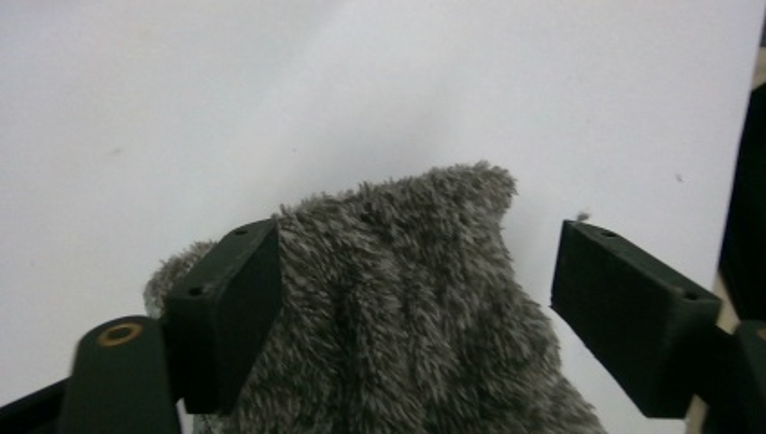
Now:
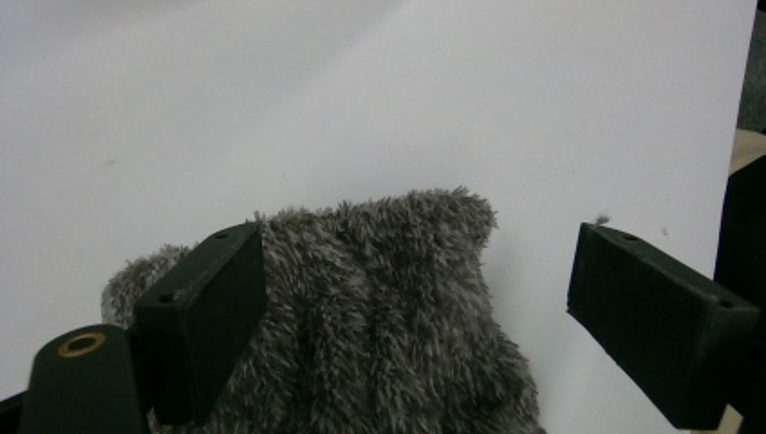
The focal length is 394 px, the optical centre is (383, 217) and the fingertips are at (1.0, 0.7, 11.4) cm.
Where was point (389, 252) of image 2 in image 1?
[414, 231]
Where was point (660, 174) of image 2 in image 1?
[675, 117]
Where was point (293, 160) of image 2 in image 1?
[303, 132]
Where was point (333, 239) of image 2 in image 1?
[359, 223]
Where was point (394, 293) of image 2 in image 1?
[422, 270]
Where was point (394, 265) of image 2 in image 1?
[420, 243]
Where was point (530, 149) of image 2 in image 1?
[543, 100]
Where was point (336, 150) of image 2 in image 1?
[345, 119]
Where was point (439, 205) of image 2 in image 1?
[462, 183]
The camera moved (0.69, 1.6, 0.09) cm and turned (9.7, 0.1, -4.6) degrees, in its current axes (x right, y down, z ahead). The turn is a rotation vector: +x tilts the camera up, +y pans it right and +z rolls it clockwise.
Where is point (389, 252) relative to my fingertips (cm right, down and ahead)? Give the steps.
Same point in image 1: (414, 231)
Lens distortion: small
With the camera's turn undone = (414, 231) rotated by (-9.7, -0.1, 4.6) degrees = (410, 301)
Disparity in y = 301 − 252 = 49 px
Pixels from centre = 301 − 217 = 84 px
Depth = (focal length × move down − pixels from centre × move ahead) / disparity = (394 × 1.6 − 84 × 0.09) / 49 = (630.4 − 7.56) / 49 = 622.84 / 49 = 12.7 cm
Right of the camera = (x − centre x) × depth / focal length = (389 − 383) × 12.7 / 394 = 0.2 cm
Down from the camera = (y − centre y) × depth / focal length = (252 − 217) × 12.7 / 394 = 1.1 cm
Offset = (right, down, depth) − fingertips = (0.2, 1.1, 12.7) − (1.0, 0.7, 11.4) = (-0.8, 0.4, 1.3) cm
Would closing now pinch that exact spot? maybe
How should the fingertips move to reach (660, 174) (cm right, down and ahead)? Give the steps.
Same point in image 1: (675, 117)
Lens distortion: small
With the camera's turn undone = (675, 117) rotated by (-9.7, -0.1, 4.6) degrees = (672, 209)
Disparity in y = 209 − 174 = 35 px
Pixels from centre = 209 − 217 = -8 px
Depth = (focal length × move down − pixels from centre × move ahead) / disparity = (394 × 1.6 − (-8) × 0.09) / 35 = (630.4 − (-0.72)) / 35 = 631.12 / 35 = 18.0 cm
Right of the camera = (x − centre x) × depth / focal length = (660 − 383) × 18.0 / 394 = 12.7 cm
Down from the camera = (y − centre y) × depth / focal length = (174 − 217) × 18.0 / 394 = -2.0 cm
Offset = (right, down, depth) − fingertips = (12.7, -2.0, 18.0) − (1.0, 0.7, 11.4) = (11.7, -2.7, 6.6) cm
Would closing now pinch that exact spot? no
